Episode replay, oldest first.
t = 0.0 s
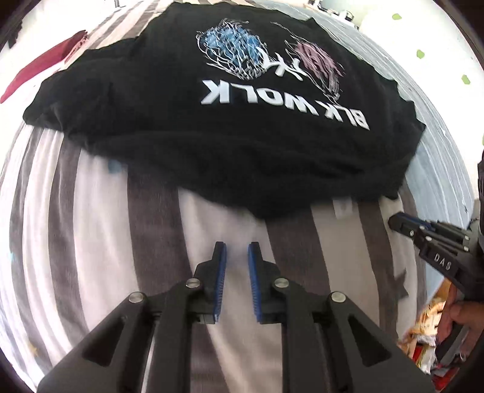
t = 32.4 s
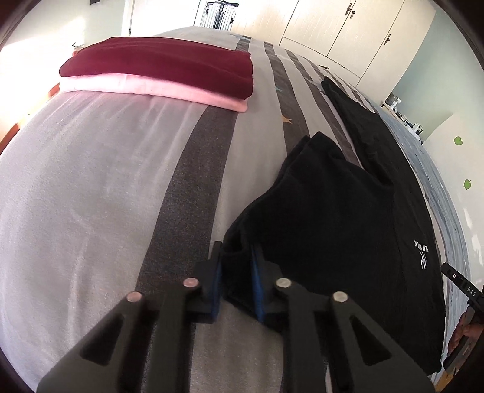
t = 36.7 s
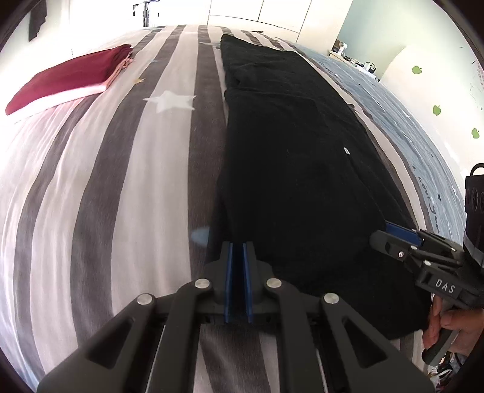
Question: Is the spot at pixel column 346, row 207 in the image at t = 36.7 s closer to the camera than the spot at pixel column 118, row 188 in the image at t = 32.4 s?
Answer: No

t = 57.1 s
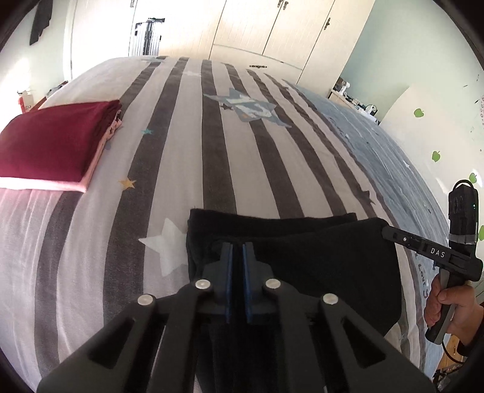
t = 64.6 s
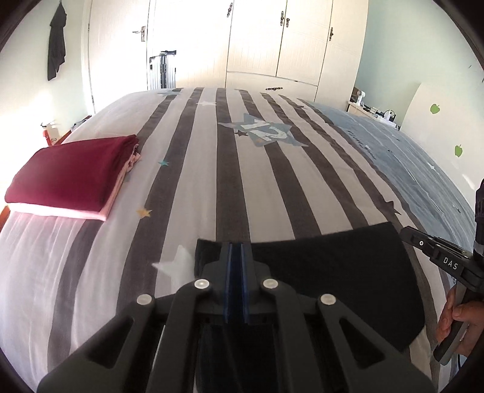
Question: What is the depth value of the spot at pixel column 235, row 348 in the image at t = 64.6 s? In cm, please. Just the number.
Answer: 12.2

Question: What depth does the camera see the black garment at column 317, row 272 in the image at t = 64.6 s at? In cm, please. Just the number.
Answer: 16.2

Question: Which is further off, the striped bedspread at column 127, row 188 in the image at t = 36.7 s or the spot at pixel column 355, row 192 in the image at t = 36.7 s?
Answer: spot at pixel column 355, row 192 in the image at t = 36.7 s

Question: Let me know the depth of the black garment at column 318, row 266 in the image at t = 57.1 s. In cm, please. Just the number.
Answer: 14.4

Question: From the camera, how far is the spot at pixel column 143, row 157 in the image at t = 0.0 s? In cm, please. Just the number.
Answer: 12.7

